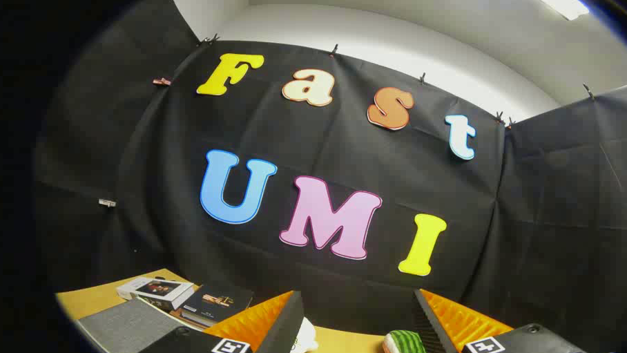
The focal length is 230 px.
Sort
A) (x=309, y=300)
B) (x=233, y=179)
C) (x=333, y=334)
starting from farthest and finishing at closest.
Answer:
1. (x=233, y=179)
2. (x=309, y=300)
3. (x=333, y=334)

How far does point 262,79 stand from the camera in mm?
1055

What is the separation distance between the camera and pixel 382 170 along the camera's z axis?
924 mm

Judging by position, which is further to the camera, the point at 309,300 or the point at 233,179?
the point at 233,179

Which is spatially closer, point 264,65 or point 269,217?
point 269,217

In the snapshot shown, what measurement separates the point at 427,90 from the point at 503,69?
1.25 metres

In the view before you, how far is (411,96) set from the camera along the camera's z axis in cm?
101.5

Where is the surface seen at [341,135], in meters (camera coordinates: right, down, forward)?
(0.115, -0.207, 0.965)

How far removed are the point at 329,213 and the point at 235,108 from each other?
2.356ft

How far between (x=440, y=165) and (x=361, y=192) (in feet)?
1.35

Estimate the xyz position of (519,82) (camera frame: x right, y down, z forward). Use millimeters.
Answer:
(1783, -1117, 1259)

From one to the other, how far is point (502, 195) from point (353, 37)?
4.922 feet

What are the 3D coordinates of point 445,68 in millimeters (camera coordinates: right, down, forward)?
(863, -922, 1238)

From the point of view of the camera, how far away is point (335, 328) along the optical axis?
0.77 metres

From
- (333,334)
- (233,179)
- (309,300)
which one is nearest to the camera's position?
(333,334)

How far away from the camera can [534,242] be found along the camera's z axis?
0.56 m

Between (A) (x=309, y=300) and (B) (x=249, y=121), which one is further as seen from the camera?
(B) (x=249, y=121)

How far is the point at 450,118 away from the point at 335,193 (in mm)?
739

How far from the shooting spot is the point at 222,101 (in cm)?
103.1

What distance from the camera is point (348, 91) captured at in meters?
1.02

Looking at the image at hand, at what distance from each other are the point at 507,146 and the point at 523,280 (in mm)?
848

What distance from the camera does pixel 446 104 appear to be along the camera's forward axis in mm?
1010

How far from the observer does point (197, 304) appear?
0.47m
